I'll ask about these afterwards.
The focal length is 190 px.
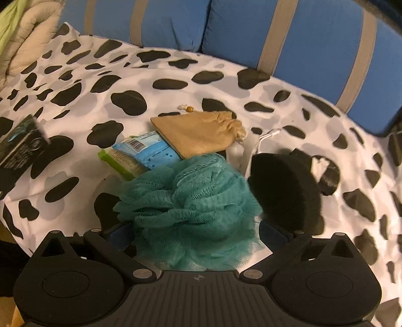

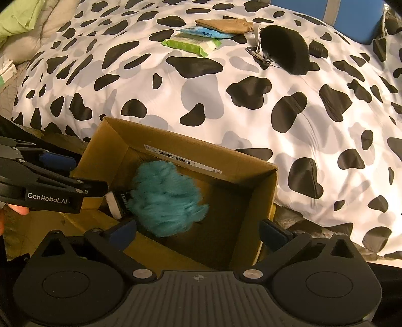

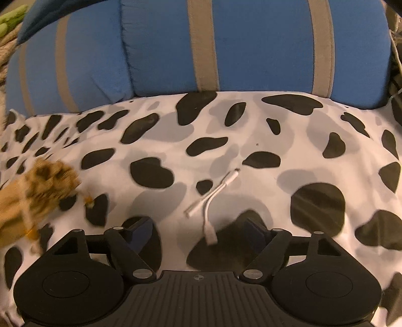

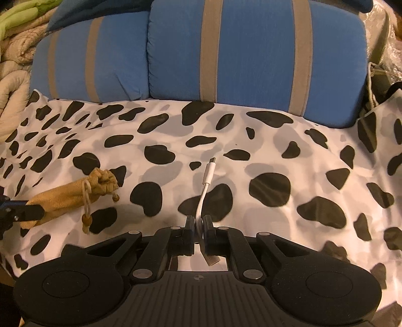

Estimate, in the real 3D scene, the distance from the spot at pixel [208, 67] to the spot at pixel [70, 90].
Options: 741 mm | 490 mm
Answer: 490 mm
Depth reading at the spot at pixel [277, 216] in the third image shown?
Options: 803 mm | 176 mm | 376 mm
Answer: 176 mm
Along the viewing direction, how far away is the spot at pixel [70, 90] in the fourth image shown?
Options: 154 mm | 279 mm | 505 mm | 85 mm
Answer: 505 mm
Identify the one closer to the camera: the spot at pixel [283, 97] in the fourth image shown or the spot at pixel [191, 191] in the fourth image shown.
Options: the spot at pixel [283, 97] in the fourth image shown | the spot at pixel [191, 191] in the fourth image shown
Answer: the spot at pixel [191, 191] in the fourth image shown
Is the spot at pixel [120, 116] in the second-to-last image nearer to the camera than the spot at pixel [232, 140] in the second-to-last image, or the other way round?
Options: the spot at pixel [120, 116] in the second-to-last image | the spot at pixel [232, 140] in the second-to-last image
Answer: the spot at pixel [232, 140] in the second-to-last image
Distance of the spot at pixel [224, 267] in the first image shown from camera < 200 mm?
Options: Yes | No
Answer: Yes
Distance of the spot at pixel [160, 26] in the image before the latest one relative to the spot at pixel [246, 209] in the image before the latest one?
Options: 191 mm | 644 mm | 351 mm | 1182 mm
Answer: 351 mm
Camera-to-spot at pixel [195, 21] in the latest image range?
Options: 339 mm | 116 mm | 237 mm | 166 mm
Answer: 339 mm
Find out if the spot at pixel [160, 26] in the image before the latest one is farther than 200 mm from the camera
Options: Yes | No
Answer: Yes
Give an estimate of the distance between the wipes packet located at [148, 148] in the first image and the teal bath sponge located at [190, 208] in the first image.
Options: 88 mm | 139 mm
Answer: 139 mm
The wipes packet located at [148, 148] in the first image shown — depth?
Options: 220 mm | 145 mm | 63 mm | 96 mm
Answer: 220 mm
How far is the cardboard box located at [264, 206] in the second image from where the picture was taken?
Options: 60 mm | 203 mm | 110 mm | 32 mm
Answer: 203 mm
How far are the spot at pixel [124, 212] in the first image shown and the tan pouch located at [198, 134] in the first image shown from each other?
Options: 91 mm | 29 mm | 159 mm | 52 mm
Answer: 159 mm
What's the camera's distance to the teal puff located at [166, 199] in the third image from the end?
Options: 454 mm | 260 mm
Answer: 260 mm
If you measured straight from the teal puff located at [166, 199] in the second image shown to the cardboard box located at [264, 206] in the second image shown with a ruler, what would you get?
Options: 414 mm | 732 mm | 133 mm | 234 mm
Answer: 133 mm
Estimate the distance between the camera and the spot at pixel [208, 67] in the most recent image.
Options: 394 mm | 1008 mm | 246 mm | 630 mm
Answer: 394 mm
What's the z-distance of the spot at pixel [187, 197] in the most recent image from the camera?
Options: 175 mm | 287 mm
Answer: 287 mm
